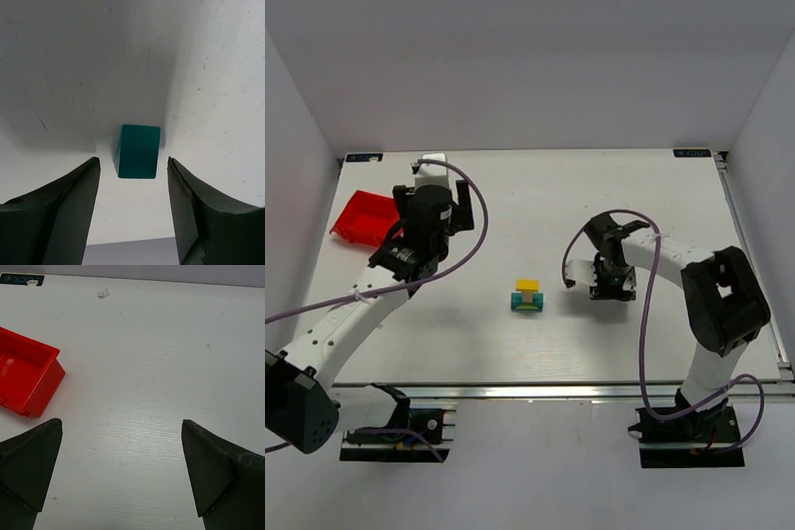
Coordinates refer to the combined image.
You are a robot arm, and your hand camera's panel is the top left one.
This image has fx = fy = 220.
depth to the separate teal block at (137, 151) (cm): 14.0
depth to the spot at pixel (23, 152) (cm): 15.4
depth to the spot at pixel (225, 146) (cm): 16.5
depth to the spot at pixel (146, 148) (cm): 14.0
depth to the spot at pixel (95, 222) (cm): 30.4
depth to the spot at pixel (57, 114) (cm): 12.6
